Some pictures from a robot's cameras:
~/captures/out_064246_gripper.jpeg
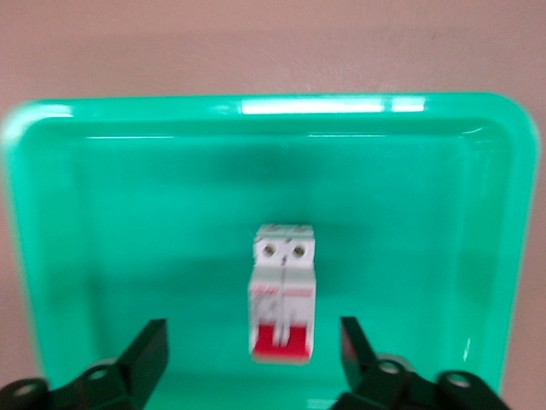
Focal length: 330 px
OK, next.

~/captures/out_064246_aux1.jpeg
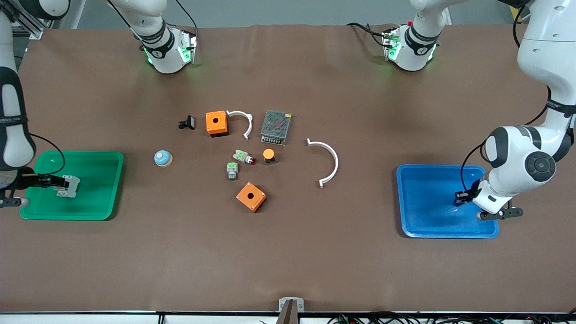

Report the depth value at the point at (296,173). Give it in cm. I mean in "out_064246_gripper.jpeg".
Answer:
about 22.8 cm
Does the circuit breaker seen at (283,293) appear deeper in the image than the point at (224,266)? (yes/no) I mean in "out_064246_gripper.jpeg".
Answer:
no
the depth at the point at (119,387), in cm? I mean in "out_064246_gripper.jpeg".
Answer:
about 9.9 cm
